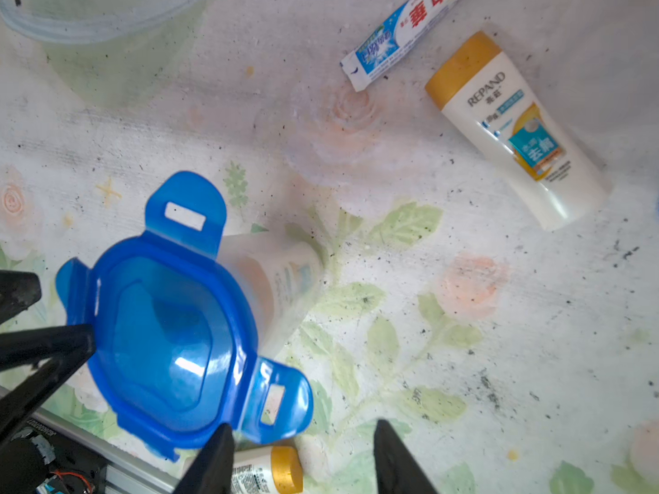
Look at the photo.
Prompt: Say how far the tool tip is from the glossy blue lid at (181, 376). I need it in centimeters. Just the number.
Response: 5

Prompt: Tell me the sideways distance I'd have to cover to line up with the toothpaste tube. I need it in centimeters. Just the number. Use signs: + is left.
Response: -7

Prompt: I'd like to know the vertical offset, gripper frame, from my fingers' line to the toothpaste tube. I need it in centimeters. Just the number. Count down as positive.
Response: -13

